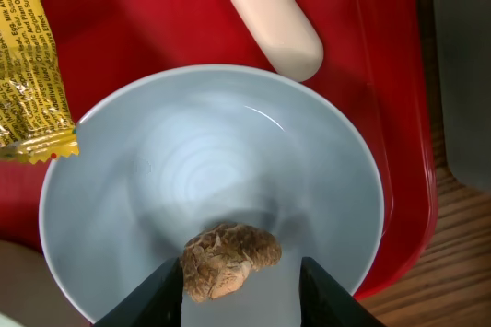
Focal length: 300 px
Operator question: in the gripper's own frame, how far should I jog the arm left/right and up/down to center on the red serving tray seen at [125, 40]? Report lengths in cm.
left 4.8; up 6.5

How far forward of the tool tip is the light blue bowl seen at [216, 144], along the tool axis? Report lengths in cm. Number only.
6.1

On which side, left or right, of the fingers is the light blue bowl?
left

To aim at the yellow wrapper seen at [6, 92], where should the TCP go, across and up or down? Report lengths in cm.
left 6.3; up 5.5

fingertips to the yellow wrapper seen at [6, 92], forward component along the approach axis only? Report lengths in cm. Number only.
0.9

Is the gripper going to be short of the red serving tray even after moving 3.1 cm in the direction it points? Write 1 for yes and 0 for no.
1

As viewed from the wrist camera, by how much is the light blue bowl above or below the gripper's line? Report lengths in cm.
up 2.0

